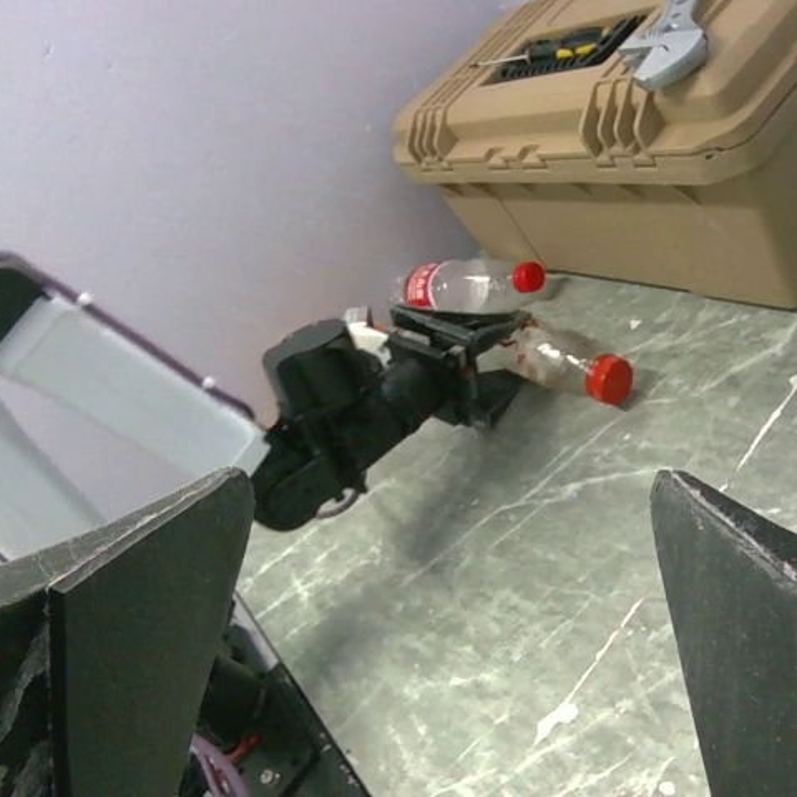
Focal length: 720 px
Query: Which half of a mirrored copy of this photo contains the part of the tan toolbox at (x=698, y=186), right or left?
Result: Left
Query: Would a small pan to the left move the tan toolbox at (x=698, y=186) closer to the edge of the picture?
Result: Yes
